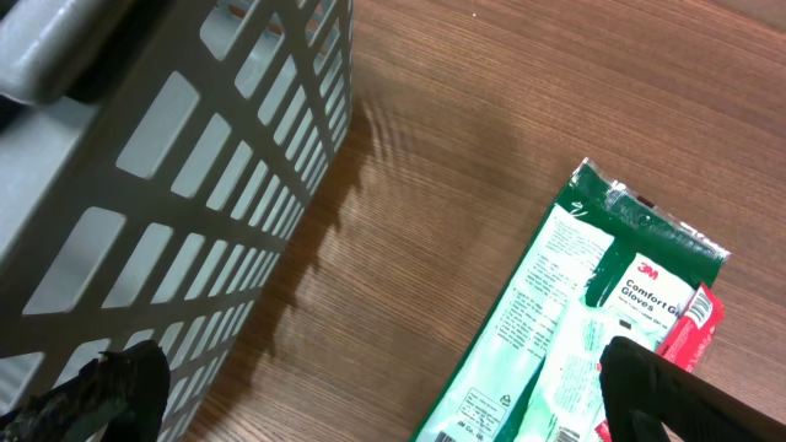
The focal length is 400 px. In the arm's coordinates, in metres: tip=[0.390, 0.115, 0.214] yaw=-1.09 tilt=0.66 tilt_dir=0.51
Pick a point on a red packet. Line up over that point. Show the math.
Red packet: at (685, 343)
Going straight down, the gripper lands at: (399, 321)
Offset right in the image ≈ 0.211 m
Offset up in the image ≈ -0.014 m
Image right, in the arm's axes = (cos(yaw), sin(yaw)) = (cos(-1.09), sin(-1.09)) = (0.462, -0.887)
Image up, in the arm's axes = (-sin(yaw), cos(yaw)) = (0.887, 0.462)
Move = offset right * image right + offset up * image up = 0.211 * (0.462, -0.887) + (-0.014) * (0.887, 0.462) = (0.085, -0.194) m
Goal = tip + move = (0.390, 0.115) + (0.085, -0.194) = (0.475, -0.079) m
Length of the move = sqrt(0.085^2 + (-0.194)^2) = 0.212 m
Lined up already (within 0.02 m)? 0.212 >= 0.02, so no
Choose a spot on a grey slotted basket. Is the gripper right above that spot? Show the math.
Grey slotted basket: at (160, 178)
Going straight down, the gripper lands at: (399, 321)
Offset right in the image ≈ -0.069 m
Offset up in the image ≈ 0.049 m
Image right, in the arm's axes = (cos(yaw), sin(yaw)) = (cos(-1.09), sin(-1.09)) = (0.462, -0.887)
Image up, in the arm's axes = (-sin(yaw), cos(yaw)) = (0.887, 0.462)
Move = offset right * image right + offset up * image up = -0.069 * (0.462, -0.887) + 0.049 * (0.887, 0.462) = (0.012, 0.084) m
Goal = tip + move = (0.390, 0.115) + (0.012, 0.084) = (0.402, 0.199) m
Length of the move = sqrt(0.012^2 + 0.084^2) = 0.085 m
Lined up (within 0.02 m)? 0.085 >= 0.02, so no
